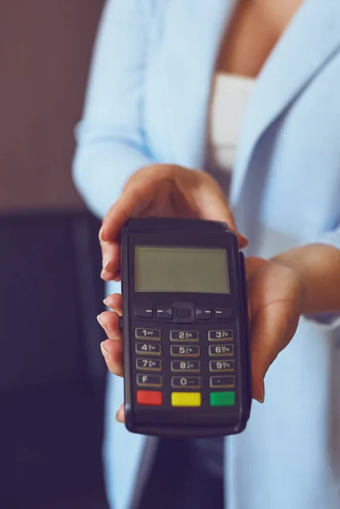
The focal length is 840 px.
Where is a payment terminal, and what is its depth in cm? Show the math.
Location: (184, 328)
Opposite edges: (176, 220), (191, 435)
Span in the image = √((191 - 176)² + (435 - 220)²) = 216 px
True span ≈ 15.0 cm
Depth = focal length · true span / span in the image = 840 · 15.0 / 216 = 58.3 cm
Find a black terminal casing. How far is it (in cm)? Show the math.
Location: (239, 325)
Opposite edges: (176, 220), (193, 437)
Span in the image = √((193 - 176)² + (437 - 220)²) = 218 px
True span ≈ 15.1 cm
Depth = focal length · true span / span in the image = 840 · 15.1 / 218 = 58.2 cm
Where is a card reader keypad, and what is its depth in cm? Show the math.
Location: (185, 356)
Opposite edges: (134, 312), (235, 400)
Span in the image = √((235 - 134)² + (400 - 312)²) = 134 px
True span ≈ 9.2 cm
Depth = focal length · true span / span in the image = 840 · 9.2 / 134 = 57.7 cm
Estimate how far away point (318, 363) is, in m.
0.708
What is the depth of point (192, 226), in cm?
62.0
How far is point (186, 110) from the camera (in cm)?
74.4
